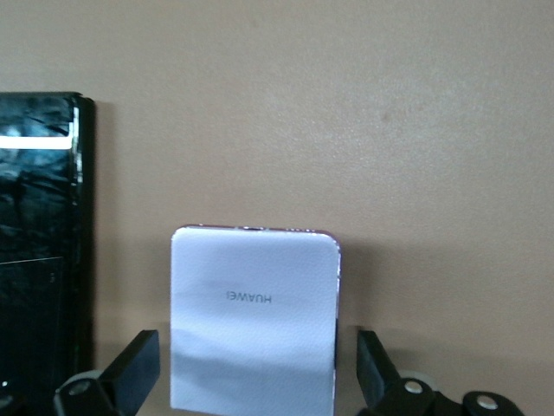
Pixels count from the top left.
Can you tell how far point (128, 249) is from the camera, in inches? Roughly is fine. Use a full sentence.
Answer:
Along the camera's viewing axis, point (128, 249) is 6 in out.
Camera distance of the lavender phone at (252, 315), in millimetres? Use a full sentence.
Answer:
The lavender phone at (252, 315) sits 142 mm from the camera.
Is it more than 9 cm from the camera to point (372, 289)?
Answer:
yes
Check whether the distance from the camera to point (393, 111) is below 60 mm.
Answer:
no
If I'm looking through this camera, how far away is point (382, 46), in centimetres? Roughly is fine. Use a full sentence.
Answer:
The z-distance from the camera to point (382, 46) is 14 cm.
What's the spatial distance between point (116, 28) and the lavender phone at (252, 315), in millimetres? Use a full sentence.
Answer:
The Euclidean distance from point (116, 28) to the lavender phone at (252, 315) measures 148 mm.
